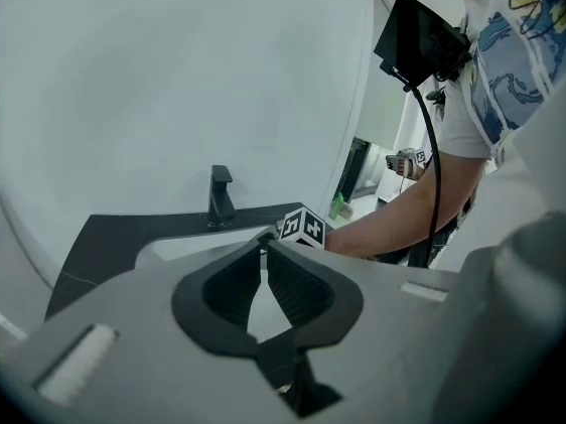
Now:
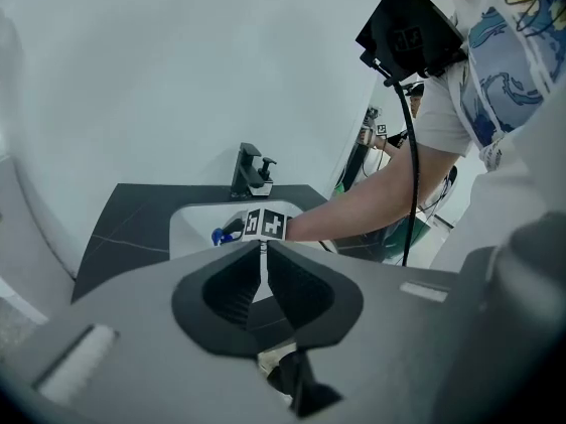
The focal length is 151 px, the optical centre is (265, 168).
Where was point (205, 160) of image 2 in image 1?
[177, 186]
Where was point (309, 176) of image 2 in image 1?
[303, 194]
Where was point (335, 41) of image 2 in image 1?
[316, 41]
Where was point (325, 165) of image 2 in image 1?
[318, 179]
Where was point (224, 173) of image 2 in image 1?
[199, 199]
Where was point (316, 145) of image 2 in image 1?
[305, 158]
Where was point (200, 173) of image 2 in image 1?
[174, 201]
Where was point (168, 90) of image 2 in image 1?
[128, 114]
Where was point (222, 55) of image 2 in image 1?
[183, 70]
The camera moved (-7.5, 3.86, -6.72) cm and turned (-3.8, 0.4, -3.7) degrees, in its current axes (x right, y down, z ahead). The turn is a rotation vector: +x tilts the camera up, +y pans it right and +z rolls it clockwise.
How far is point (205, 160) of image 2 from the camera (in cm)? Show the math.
Match in image 1: (177, 186)
Lens distortion: too large to triangulate
Depth ≈ 50.3 cm
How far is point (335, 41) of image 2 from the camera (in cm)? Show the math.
Match in image 1: (316, 41)
Lens distortion: too large to triangulate
Depth ≈ 50.8 cm
